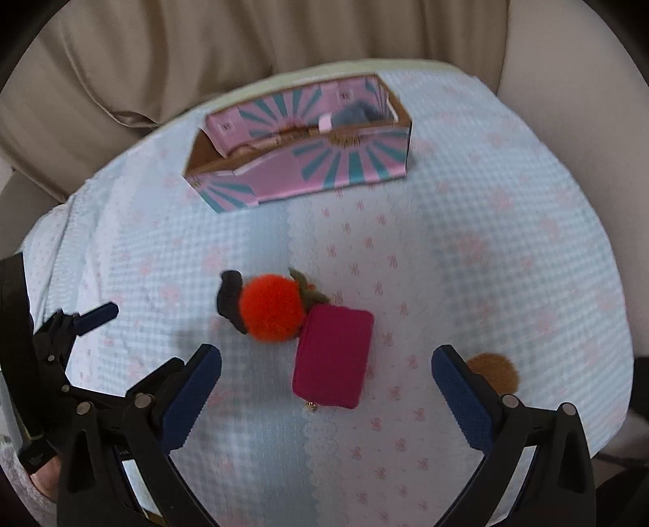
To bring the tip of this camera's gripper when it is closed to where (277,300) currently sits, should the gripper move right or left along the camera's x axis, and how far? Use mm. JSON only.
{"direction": "left", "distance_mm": 49}

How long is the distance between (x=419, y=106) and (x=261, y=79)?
56.5cm

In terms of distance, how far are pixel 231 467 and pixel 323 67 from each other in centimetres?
93.2

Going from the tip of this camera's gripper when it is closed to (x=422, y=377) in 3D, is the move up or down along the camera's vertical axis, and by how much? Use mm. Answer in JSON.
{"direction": "down", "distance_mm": 71}

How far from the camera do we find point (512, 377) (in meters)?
0.17

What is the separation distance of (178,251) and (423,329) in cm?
38.6

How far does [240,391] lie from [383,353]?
176 mm

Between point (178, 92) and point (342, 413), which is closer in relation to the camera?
point (342, 413)

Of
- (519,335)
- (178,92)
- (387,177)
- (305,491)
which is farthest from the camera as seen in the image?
(178,92)

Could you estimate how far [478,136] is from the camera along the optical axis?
345mm

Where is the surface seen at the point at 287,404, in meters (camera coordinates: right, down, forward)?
(-0.043, 0.143, 0.254)

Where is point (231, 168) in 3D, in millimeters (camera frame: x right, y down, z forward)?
(-122, -141, 284)

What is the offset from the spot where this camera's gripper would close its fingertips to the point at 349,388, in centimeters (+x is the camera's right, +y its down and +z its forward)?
(2.2, 6.8, 8.8)

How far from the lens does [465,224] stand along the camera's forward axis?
29.3cm

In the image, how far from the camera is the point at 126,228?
427mm

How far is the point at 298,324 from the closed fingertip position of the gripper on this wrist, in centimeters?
13.0

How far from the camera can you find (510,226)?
0.28m

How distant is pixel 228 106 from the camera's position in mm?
341

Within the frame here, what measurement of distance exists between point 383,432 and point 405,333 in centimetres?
11.3

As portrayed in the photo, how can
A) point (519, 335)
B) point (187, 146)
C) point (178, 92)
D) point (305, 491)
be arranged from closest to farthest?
point (305, 491), point (519, 335), point (187, 146), point (178, 92)

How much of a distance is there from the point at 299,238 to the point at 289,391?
0.647ft

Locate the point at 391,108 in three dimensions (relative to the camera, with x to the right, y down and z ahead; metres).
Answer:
(0.094, -0.239, 0.284)

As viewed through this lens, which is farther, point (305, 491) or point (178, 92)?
point (178, 92)

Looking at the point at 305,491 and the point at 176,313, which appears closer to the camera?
the point at 305,491

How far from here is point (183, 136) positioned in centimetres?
51.0

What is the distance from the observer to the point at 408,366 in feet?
0.81

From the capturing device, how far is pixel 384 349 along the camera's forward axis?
26.0cm
